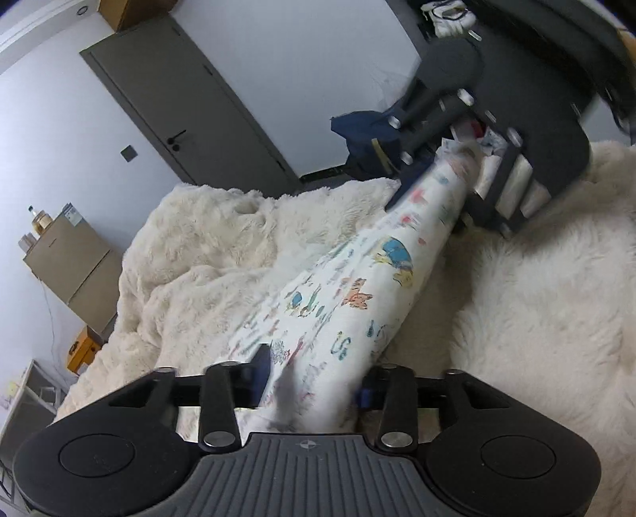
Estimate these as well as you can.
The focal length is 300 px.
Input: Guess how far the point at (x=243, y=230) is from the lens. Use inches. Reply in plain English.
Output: Estimated at 24.1 inches.
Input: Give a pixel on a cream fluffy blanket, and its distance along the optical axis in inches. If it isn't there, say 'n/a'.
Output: (x=207, y=247), 24.6 inches
